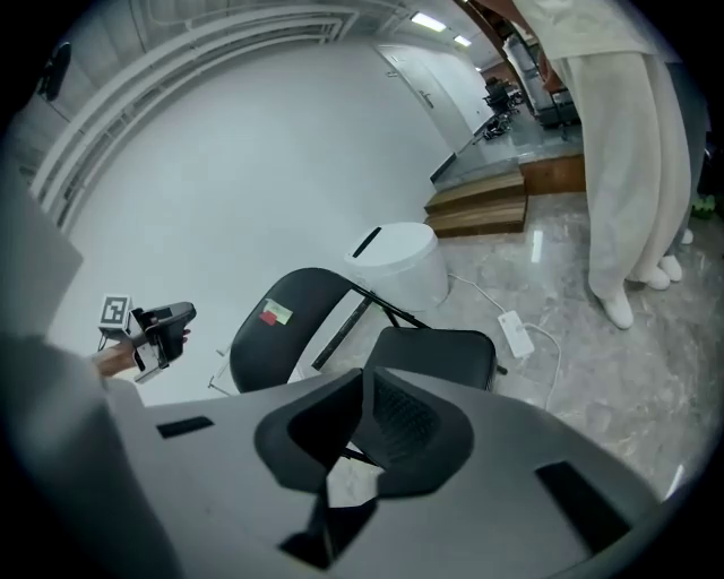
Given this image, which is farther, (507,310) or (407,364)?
(507,310)

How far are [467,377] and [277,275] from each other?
1255 mm

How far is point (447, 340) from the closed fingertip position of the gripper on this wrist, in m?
0.441

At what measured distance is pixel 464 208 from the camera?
56.48 inches

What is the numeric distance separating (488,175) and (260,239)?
7.018ft

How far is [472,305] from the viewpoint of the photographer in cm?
88.9

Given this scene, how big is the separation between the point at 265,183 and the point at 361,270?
97.9 centimetres

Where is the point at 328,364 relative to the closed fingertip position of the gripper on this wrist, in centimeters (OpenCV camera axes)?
(-28.0, 63.7, 128.3)

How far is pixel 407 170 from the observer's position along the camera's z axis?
5.483ft

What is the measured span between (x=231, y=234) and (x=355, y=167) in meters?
1.185

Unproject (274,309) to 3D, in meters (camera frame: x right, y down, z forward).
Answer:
(-0.257, 0.071, 0.469)

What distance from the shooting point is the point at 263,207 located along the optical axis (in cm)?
108.7

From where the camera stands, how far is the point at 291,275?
0.522 m

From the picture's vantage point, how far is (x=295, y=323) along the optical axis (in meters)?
0.473

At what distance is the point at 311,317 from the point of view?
493mm

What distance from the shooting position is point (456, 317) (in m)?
0.918

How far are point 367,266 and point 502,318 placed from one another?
769mm

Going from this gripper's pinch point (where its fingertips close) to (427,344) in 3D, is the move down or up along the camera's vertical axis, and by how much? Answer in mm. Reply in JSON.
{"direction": "down", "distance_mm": 129}

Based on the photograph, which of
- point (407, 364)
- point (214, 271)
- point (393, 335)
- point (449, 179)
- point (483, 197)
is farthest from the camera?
point (449, 179)

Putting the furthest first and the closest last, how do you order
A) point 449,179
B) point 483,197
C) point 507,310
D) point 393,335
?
point 449,179, point 483,197, point 507,310, point 393,335

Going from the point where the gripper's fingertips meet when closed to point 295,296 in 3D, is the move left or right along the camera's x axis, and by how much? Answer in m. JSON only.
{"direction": "left", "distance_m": 0.193}

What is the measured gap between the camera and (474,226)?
1205 millimetres

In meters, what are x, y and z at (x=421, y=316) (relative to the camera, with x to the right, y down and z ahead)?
(0.402, 0.208, 1.106)

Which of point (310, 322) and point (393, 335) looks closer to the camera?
point (310, 322)

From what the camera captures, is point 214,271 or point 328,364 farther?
point 328,364

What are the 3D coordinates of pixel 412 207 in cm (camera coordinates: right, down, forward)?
(55.4, -85.4, 174.0)

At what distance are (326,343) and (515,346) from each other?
132.1 centimetres
